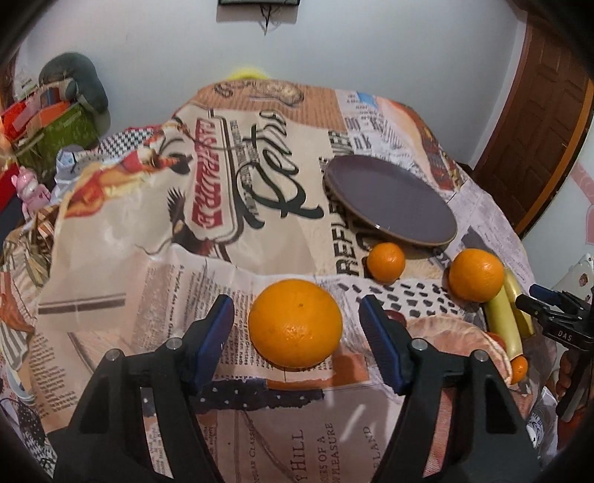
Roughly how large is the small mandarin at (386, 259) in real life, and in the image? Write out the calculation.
True size ≈ 3.9 cm
Edges: (376, 282), (394, 243)
Size in pixels = √((394 - 376)² + (282 - 243)²) = 43 px
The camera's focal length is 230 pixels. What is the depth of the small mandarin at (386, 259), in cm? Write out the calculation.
Depth = focal length × true size / size in pixels = 230 × 3.9 / 43 = 20.9 cm
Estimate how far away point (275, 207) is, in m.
0.245
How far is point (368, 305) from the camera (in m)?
0.102
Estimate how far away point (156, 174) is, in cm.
21.8
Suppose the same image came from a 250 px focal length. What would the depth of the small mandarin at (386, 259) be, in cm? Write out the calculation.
Depth = focal length × true size / size in pixels = 250 × 3.9 / 43 = 22.7 cm
